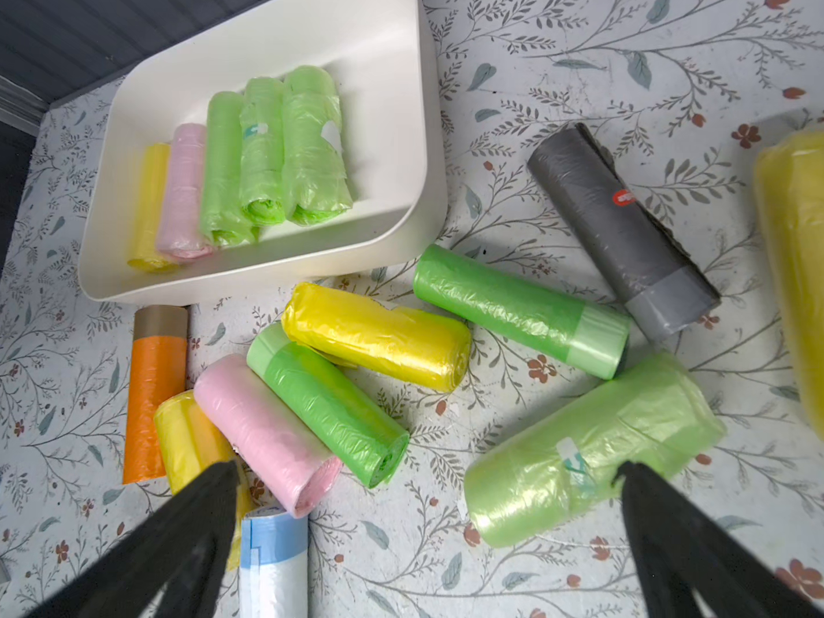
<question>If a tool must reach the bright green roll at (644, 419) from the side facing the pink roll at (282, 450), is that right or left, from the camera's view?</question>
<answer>left</answer>
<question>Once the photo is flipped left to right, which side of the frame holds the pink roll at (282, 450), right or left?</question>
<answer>right</answer>
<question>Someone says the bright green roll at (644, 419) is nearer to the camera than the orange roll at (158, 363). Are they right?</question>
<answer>yes</answer>
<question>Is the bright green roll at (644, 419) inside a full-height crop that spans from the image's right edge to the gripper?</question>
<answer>yes</answer>
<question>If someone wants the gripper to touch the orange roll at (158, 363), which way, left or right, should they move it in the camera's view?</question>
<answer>left</answer>
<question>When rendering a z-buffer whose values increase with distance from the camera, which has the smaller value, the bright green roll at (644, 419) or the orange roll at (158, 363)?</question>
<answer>the bright green roll</answer>
